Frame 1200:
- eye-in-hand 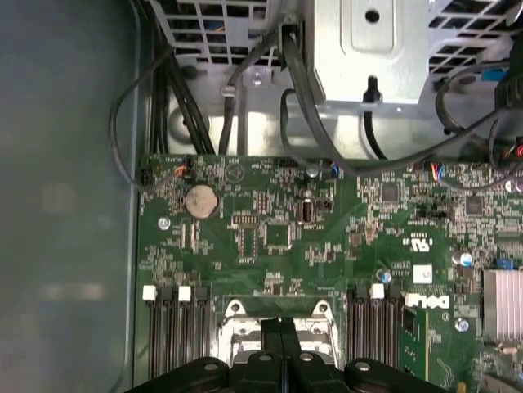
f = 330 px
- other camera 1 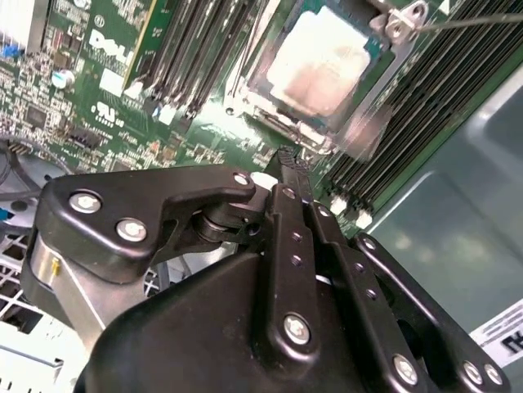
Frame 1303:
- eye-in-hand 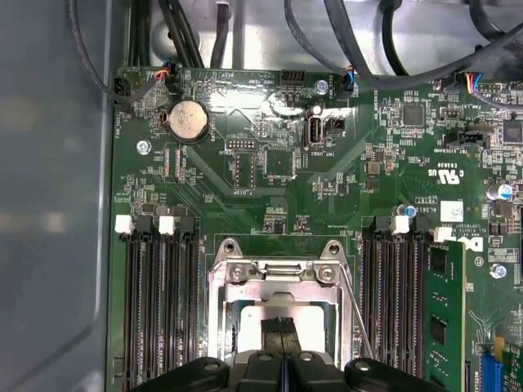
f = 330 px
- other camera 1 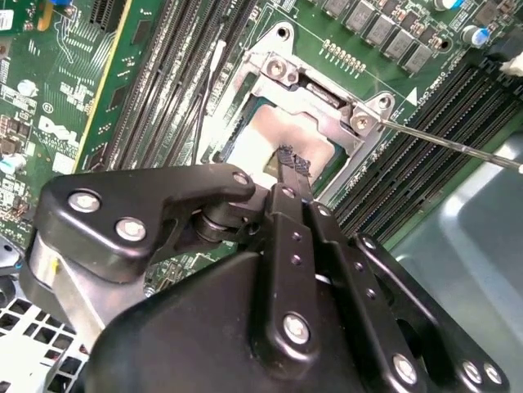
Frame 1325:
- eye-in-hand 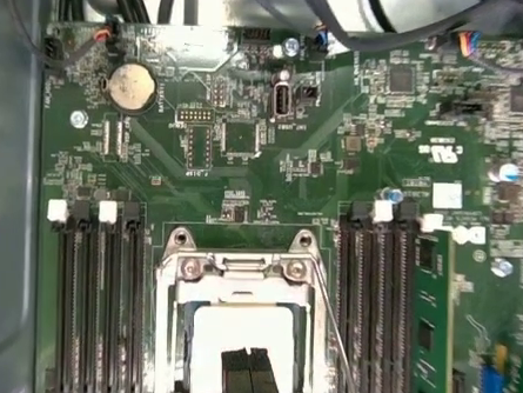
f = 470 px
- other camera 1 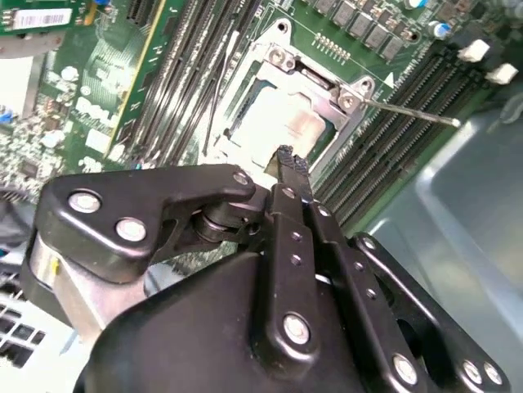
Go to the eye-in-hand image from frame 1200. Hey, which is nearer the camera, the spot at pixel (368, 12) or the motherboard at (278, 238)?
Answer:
spot at pixel (368, 12)
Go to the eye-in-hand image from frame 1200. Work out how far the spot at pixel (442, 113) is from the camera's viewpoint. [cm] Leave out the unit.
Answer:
20.3
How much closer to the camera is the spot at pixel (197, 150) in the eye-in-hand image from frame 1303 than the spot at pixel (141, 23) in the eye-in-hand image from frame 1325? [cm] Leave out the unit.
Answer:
3.1
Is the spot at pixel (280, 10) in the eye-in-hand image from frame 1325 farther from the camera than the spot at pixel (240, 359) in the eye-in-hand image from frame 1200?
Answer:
yes
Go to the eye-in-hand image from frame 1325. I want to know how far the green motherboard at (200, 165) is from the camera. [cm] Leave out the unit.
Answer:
20.7
